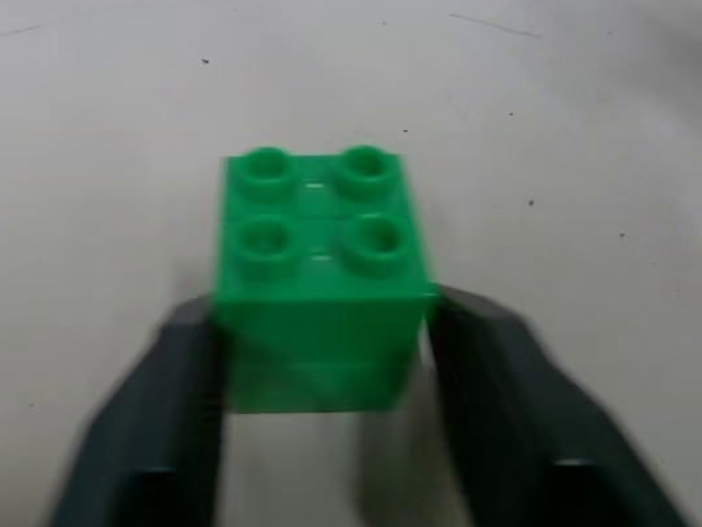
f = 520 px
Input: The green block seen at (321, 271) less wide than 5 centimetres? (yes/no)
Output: Yes.
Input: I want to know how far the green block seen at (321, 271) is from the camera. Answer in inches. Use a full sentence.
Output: The green block seen at (321, 271) appears at a camera distance of 3.2 inches.
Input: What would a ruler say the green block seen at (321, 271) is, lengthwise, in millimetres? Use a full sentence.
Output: The length of the green block seen at (321, 271) is about 47 millimetres.
